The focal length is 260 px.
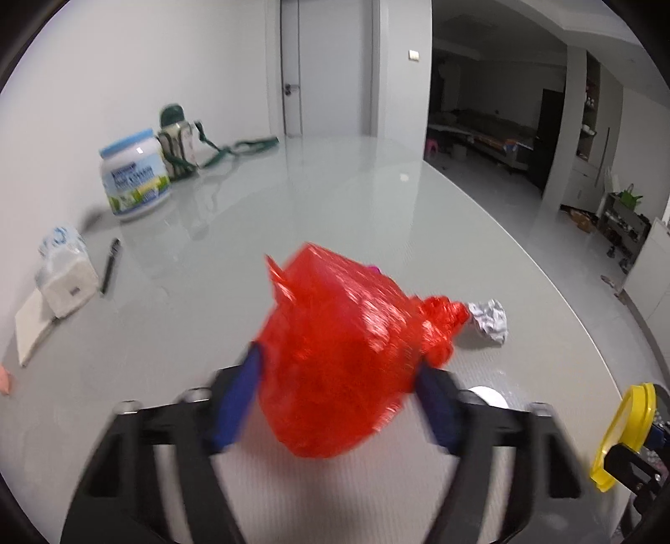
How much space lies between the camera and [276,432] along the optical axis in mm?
114

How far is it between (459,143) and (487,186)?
194.7 cm

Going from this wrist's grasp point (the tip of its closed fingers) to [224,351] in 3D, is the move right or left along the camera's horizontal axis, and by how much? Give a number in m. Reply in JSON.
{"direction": "left", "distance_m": 0.090}

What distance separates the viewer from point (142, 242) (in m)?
0.318

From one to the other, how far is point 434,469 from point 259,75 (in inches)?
86.83

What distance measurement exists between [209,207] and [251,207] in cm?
8.3

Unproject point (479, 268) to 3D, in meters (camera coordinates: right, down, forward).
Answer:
(0.168, -0.013, 0.268)

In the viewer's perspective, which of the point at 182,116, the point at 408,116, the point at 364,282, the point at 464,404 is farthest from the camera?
the point at 408,116

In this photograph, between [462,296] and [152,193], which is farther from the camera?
[152,193]

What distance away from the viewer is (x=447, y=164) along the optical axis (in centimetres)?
321.7

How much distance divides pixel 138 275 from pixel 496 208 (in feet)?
9.142

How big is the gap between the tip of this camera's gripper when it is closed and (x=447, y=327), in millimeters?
87

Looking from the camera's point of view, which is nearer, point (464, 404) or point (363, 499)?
point (464, 404)

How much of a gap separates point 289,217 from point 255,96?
1.796 m

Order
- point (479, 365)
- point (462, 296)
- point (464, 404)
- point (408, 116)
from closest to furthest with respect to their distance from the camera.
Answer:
point (464, 404) < point (479, 365) < point (462, 296) < point (408, 116)

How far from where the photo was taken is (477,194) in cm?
242.7

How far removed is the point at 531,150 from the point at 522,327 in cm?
467.9

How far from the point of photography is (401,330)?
93 mm

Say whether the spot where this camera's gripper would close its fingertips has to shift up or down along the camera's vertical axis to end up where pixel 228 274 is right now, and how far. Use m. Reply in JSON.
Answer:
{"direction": "up", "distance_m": 0.041}

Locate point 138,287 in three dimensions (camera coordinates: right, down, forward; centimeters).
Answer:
(-23.7, 0.9, 24.3)

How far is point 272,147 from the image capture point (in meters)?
0.710

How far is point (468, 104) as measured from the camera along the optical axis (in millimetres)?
4645

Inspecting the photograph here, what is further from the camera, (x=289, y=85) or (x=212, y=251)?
(x=289, y=85)

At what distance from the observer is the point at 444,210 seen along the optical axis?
1.240ft

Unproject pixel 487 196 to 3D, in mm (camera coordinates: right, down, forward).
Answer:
(1694, -942, 2407)

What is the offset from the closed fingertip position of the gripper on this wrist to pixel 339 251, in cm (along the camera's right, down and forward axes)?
(0.5, -6.7, 15.9)

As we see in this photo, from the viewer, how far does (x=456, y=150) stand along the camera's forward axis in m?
3.415
